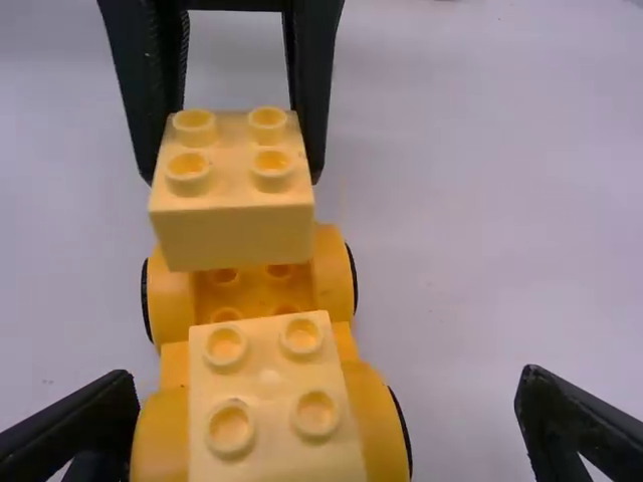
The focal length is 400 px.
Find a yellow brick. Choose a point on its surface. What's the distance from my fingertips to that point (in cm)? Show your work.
Where the fingertips would meet: at (325, 390), depth ≈ 9.5 cm
Yellow brick: at (271, 419), depth ≈ 7.6 cm
Forward = object depth - fingertip depth = 7.6 - 9.5 = -1.9 cm
Right of the fingertips ≈ -1.1 cm
Down from the fingertips ≈ -0.1 cm
Total distance = √(forward² + right² + down²) = √((-1.9)² + (-1.1)² + (-0.1)²) = 2.2 cm
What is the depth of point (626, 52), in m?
0.34
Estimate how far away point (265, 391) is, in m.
0.08
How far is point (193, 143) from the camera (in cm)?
8.7
